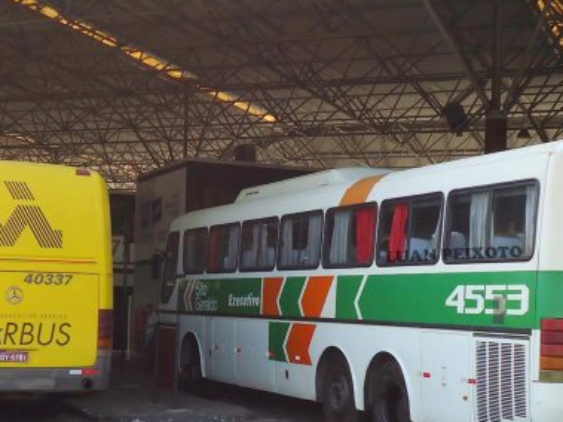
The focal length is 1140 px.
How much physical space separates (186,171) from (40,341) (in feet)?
29.3

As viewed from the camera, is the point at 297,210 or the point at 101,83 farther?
the point at 101,83

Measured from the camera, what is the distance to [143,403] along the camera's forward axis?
15393 mm

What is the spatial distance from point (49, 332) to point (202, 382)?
22.8 feet

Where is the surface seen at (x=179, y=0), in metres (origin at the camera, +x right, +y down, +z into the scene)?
(-2.00, -4.11, 22.23)

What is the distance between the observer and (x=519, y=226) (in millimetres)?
9691

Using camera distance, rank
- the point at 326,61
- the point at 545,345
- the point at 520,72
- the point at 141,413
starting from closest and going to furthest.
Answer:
the point at 545,345
the point at 141,413
the point at 520,72
the point at 326,61

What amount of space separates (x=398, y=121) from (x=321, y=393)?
2400cm

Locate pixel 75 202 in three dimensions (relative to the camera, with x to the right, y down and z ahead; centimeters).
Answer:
(-221, -9, 1222)

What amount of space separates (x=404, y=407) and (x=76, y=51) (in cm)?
1895

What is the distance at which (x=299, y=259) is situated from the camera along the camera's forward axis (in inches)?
546

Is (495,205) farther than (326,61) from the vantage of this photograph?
No

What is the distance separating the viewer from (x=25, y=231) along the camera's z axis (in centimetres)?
1191

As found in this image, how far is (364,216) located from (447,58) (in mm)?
15973

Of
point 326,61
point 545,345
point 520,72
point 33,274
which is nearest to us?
point 545,345

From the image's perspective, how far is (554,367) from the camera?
9172mm

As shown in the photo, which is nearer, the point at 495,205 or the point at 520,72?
the point at 495,205

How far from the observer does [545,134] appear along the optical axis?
111 ft

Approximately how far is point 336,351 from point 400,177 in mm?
2243

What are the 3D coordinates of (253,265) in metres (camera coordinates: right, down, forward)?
(-0.38, 0.73, 15.26)

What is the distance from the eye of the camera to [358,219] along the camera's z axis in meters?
12.6

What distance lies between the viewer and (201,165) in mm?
20510

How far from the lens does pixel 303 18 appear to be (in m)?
24.2
